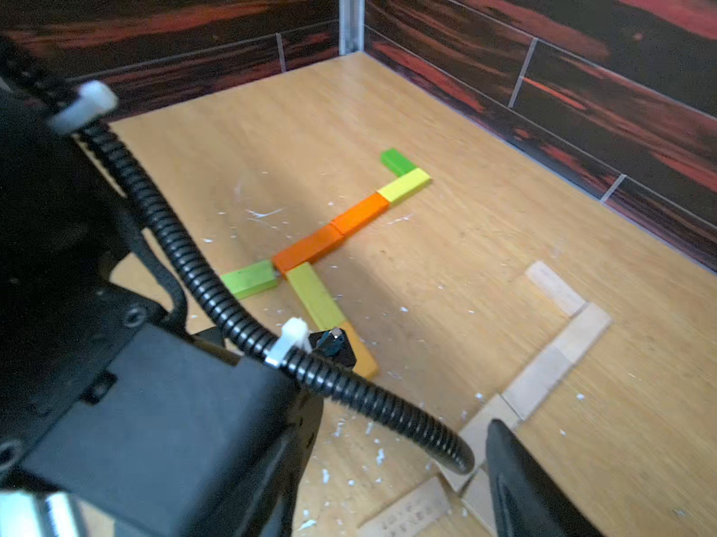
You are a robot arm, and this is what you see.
Question: Which one is deeper in the image, pixel (x=266, y=475) or pixel (x=412, y=92)?
Answer: pixel (x=412, y=92)

Question: Range to pixel (x=196, y=441) (centimetres)?
Answer: 7.9

Question: Depth reading at pixel (x=627, y=32) (centimetres)?
Answer: 37.3

Question: What's the distance to pixel (x=460, y=362) from the camera position (centimetres)?
Answer: 32.3

